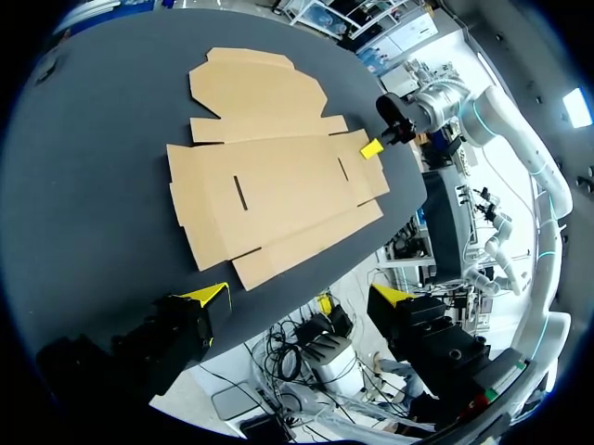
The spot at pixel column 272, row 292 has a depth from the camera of 221 millimetres.
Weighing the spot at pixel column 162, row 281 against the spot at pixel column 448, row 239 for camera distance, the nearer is the spot at pixel column 162, row 281.
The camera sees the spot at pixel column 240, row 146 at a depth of 232 millimetres.
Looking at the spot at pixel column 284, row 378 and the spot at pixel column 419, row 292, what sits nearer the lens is the spot at pixel column 284, row 378.
